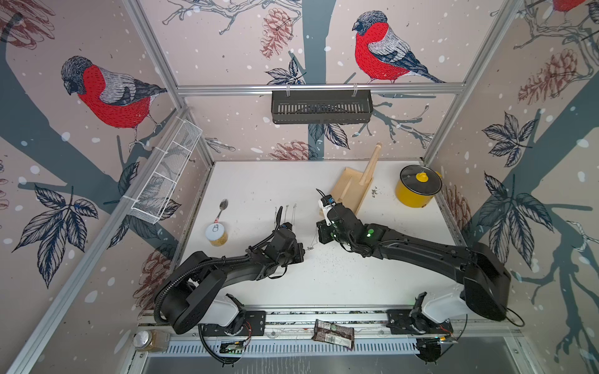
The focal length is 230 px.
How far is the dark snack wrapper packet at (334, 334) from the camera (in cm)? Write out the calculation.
Edge pixels: (313, 328), (354, 339)
True span ≈ 13.2 cm
Span in pixels = √((354 − 313)² + (339 − 328)²) = 42 px
Distance = focal length × true span ÷ span in pixels = 230 × 13.2 ÷ 42 = 72.3 cm
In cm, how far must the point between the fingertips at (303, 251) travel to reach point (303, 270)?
7.0
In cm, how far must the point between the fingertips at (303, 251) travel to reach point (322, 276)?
11.5
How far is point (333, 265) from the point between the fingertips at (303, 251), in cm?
12.7
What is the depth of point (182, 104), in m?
0.970
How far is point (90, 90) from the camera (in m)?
0.603
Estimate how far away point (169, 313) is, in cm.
42.3
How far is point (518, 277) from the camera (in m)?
0.715
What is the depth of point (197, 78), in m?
0.917
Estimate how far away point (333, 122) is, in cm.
111.6
